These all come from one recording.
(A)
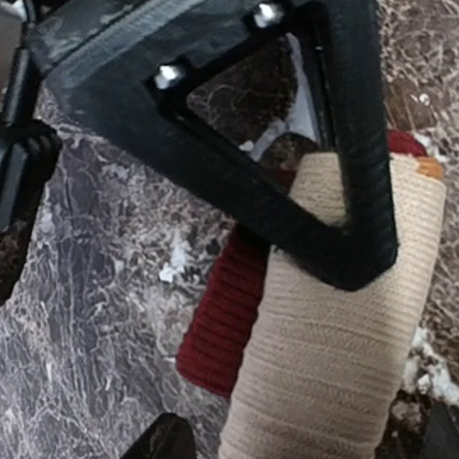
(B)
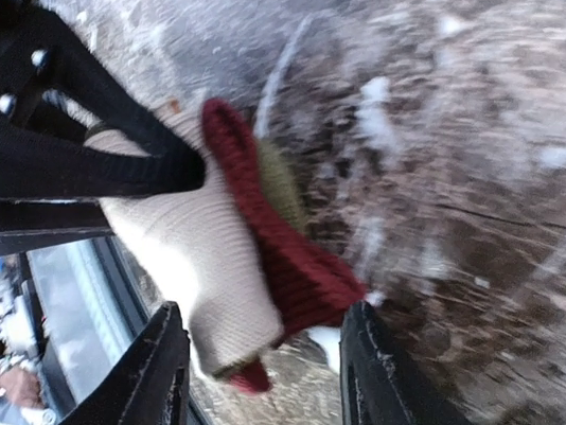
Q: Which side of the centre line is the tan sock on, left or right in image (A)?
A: right
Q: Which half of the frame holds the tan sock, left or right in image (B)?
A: left
